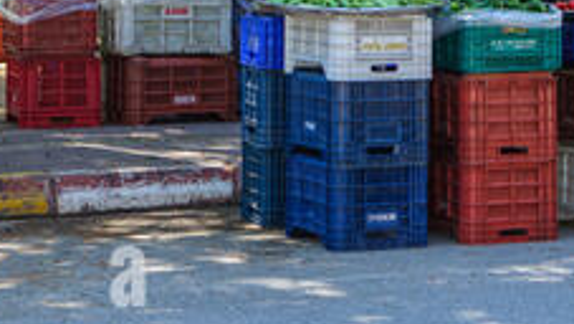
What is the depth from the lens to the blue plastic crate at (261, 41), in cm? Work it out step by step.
Edges: (260, 13), (260, 70)
Real size across the line of sight ≈ 27.9 cm
Apparent size = 70 − 13 = 57 px
Focal length ≈ 1590 px
Distance from the camera = focal length × real size / apparent size = 1590 × 27.9 / 57 = 778.3 cm
